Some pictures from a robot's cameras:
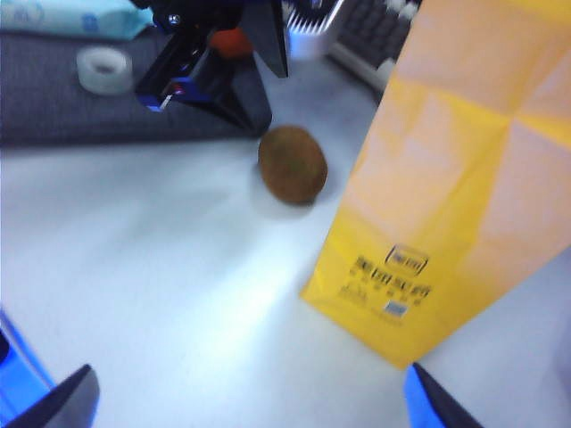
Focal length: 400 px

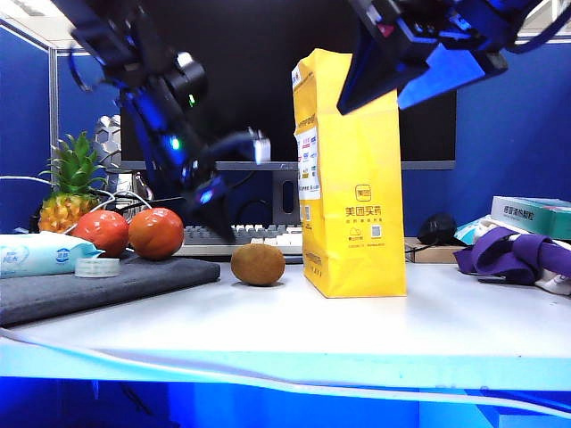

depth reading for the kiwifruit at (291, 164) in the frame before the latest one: 340 mm.
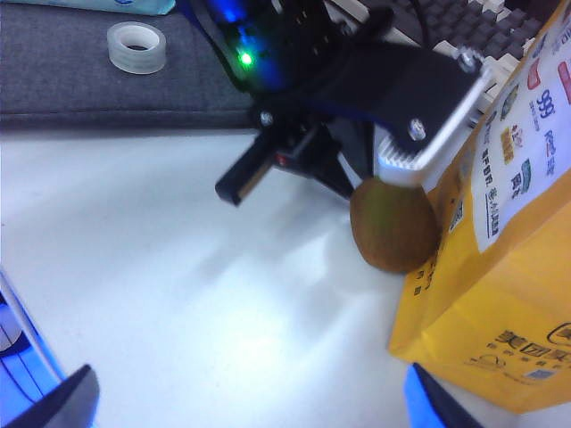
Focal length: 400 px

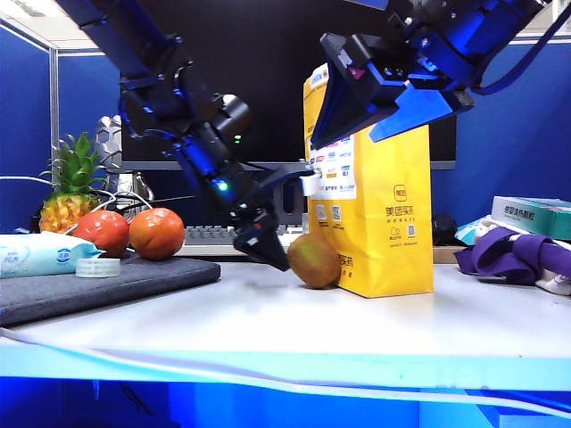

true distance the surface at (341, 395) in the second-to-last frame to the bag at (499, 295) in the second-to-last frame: 123 mm.
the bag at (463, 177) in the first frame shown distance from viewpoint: 171 mm.
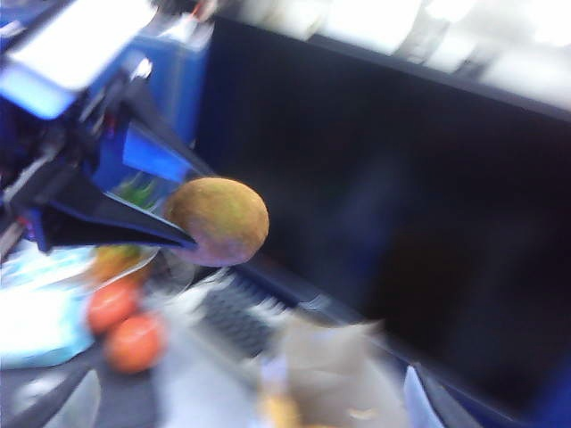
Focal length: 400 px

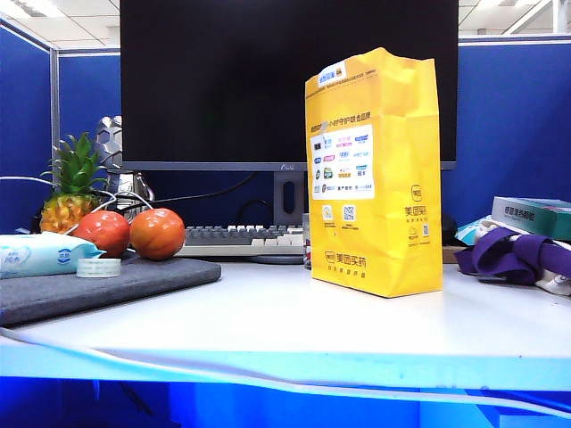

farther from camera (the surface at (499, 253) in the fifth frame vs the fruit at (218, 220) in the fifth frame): The surface at (499, 253) in the fifth frame.
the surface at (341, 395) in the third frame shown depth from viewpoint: 255 mm.
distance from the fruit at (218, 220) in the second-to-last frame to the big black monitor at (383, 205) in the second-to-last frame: 340 mm.
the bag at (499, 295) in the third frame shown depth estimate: 182 mm.
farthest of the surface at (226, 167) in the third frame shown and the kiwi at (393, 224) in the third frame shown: The surface at (226, 167) in the third frame shown.
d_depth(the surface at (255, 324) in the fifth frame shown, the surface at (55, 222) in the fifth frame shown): 514 mm.
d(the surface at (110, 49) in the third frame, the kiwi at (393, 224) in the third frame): 270 mm.
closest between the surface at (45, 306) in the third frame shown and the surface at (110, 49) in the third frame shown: The surface at (45, 306) in the third frame shown.
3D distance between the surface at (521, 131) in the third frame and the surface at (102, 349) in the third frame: 259 mm.
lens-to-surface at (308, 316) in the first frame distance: 313 mm.
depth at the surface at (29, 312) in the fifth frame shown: 594 mm.
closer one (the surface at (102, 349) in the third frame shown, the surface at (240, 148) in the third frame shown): The surface at (102, 349) in the third frame shown.
